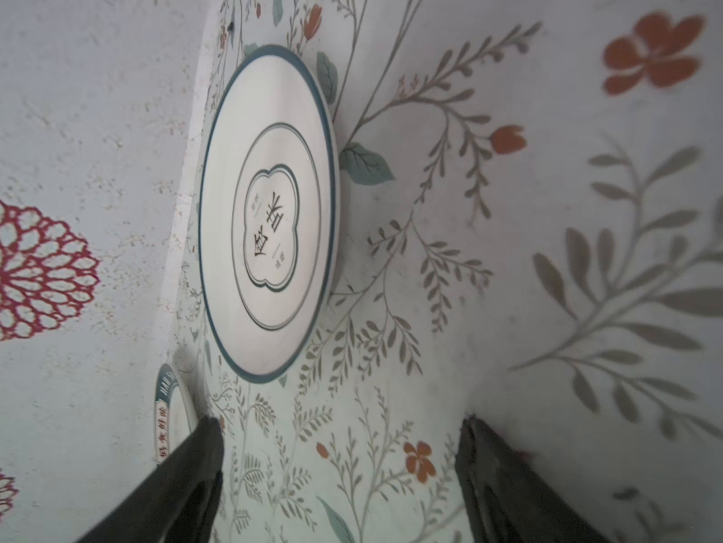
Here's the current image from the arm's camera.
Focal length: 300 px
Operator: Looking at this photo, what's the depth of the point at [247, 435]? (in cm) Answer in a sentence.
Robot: Measured from the camera, the point at [247, 435] is 22.5 centimetres away.
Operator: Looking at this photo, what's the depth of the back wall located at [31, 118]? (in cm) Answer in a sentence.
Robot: Measured from the camera, the back wall located at [31, 118] is 25.4 centimetres away.
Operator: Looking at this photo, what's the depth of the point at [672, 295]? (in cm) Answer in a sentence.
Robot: Measured from the camera, the point at [672, 295] is 6.9 centimetres away.
